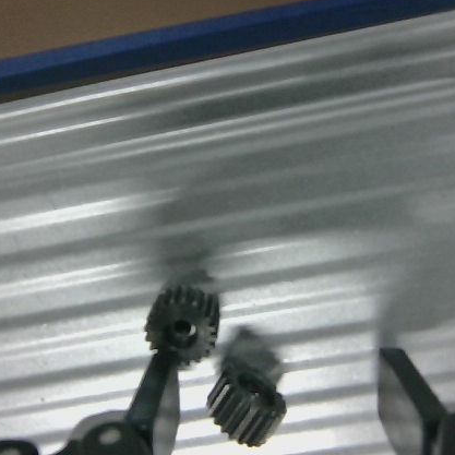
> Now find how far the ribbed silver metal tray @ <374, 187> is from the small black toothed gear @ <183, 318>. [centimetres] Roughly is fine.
Roughly 7 cm.
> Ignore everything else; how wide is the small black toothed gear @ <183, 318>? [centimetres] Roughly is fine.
I'd put it at 2 cm.
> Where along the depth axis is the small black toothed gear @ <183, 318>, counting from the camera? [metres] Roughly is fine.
Estimated at 0.14 m.
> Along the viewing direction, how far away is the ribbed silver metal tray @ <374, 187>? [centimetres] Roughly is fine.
Depth: 15 cm.
